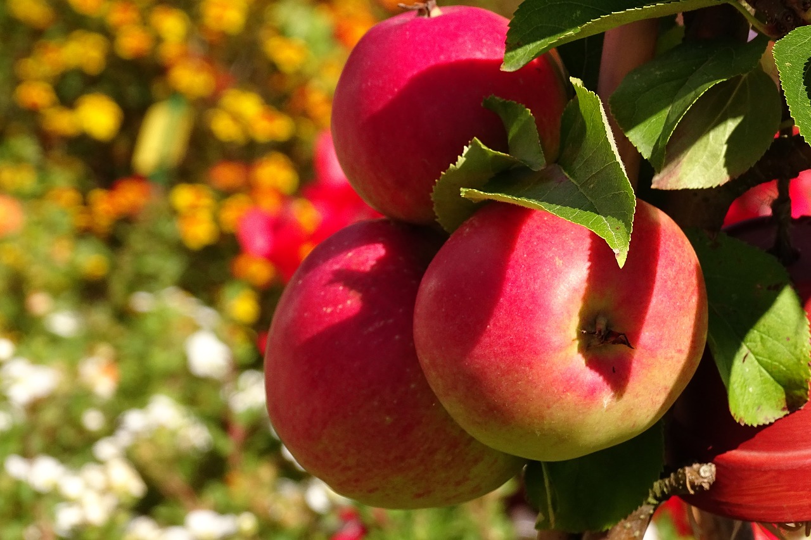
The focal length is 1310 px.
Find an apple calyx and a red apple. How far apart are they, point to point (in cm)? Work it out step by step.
Apple calyx: at (606, 334), depth ≈ 30.7 cm
Red apple: at (558, 330), depth ≈ 30.8 cm
Offset in the image plane ≈ 1.1 cm
Depth offset = 30.8 - 30.7 = 0.1 cm
Straight-line distance = sqrt(offset in the image plane^2 + depth offset^2) = sqrt(1.1^2 + 0.1^2) = 1.1 cm
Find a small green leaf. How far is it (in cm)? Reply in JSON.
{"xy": [576, 178], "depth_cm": 30.9}
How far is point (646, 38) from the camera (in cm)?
35.1
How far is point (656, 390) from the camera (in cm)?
31.4
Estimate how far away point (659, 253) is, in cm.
31.4
